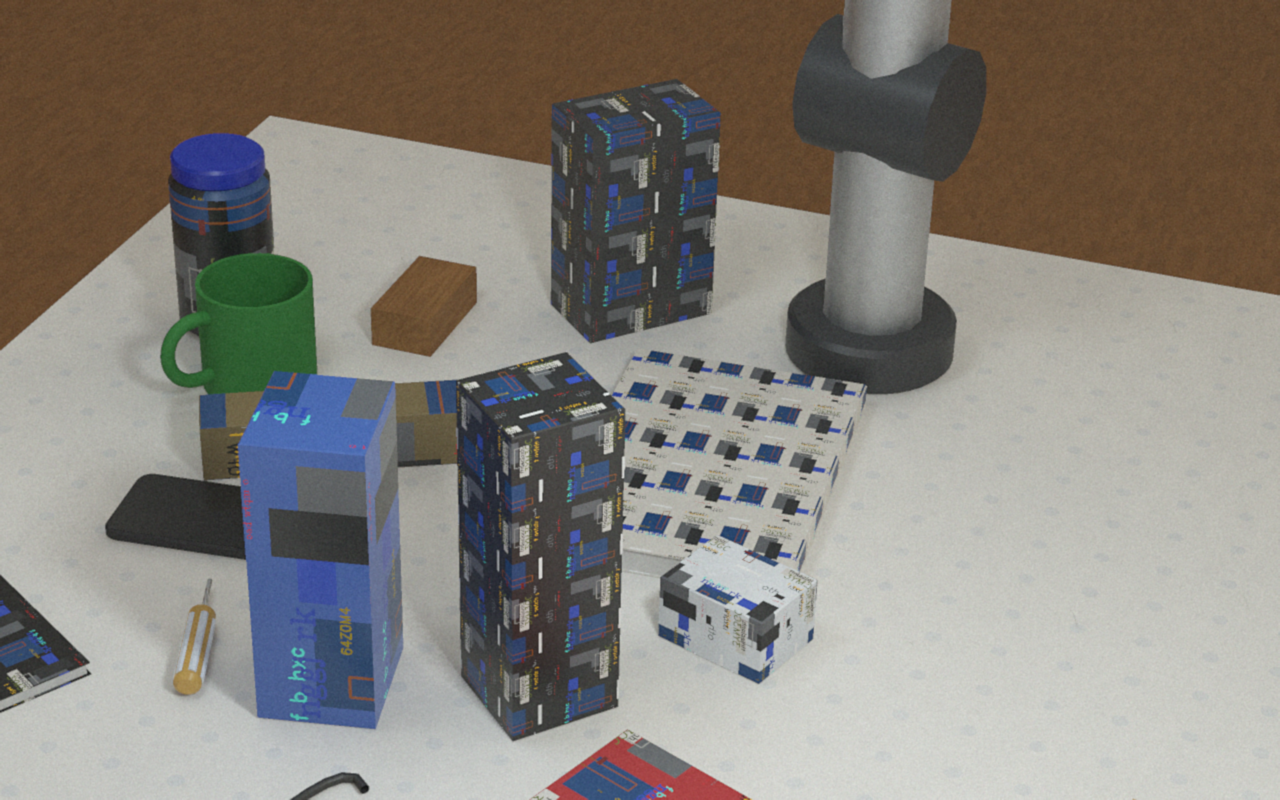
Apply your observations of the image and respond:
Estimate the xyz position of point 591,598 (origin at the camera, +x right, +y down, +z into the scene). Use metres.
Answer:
(-0.027, 0.109, 1.373)

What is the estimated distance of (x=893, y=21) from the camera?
1605mm

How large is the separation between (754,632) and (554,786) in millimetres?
161

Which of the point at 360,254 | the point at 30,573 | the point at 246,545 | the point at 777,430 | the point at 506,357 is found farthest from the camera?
the point at 360,254

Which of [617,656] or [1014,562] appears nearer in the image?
[617,656]

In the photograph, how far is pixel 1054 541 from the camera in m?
1.578

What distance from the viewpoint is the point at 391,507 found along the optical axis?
54.83 inches

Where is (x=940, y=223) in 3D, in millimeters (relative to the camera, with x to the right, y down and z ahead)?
(404, -238, 3361)

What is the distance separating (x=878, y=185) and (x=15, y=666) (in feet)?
2.102

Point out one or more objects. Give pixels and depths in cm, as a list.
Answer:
- jar [217, 206]: 170.4 cm
- box [540, 542]: 133.5 cm

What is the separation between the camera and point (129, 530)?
5.086 ft

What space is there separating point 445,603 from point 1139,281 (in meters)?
0.651

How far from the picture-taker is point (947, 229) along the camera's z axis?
334.6cm

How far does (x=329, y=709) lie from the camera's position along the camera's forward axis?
4.590 feet

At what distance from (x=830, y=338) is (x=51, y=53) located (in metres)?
2.338

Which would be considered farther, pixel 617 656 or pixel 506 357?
pixel 506 357

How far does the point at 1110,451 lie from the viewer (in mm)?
1671

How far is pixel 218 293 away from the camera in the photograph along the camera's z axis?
5.625ft
